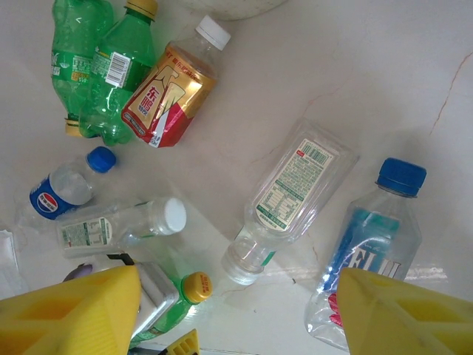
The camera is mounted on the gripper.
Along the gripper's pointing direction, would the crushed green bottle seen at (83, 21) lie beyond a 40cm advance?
no

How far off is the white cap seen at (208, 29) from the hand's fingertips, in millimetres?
The fingertips are 237mm from the white cap seen at (208, 29).

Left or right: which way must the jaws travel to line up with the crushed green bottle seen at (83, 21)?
Left, as far as I can tell.

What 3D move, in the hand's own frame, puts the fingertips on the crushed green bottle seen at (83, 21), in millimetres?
The hand-frame displacement from the fingertips to the crushed green bottle seen at (83, 21) is 169mm to the left, 83mm up and 285mm forward.

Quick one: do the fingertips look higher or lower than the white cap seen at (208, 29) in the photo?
In the photo, the fingertips appear lower than the white cap seen at (208, 29).

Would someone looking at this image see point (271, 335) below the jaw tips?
Yes.

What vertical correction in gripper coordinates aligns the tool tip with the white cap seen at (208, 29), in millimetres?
The up/down offset of the white cap seen at (208, 29) from the tool axis, in the gripper's own frame, is 75mm up.

